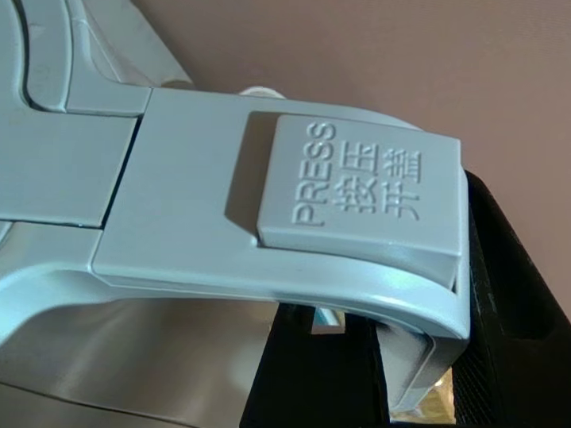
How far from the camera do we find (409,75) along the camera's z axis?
0.328m

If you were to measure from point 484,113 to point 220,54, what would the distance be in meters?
0.197

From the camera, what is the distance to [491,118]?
1.066ft

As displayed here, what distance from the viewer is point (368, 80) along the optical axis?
346 millimetres

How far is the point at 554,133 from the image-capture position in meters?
0.312

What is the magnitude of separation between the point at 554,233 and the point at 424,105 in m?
0.154

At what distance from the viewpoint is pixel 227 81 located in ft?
1.327

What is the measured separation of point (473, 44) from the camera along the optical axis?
29.0 cm

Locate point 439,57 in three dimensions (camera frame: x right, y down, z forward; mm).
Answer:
(97, -98, 308)

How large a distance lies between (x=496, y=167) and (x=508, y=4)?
0.126m

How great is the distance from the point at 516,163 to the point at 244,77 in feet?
0.694

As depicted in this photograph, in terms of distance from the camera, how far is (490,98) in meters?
0.314

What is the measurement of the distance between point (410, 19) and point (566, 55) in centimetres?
9.4

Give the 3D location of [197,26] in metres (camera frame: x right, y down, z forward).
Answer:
(-0.062, -0.134, 0.375)

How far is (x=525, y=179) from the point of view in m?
0.351

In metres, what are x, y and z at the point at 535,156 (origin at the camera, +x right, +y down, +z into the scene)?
(0.174, -0.040, 0.333)

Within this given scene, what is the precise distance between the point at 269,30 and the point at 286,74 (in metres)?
0.035

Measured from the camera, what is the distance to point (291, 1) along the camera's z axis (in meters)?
0.325
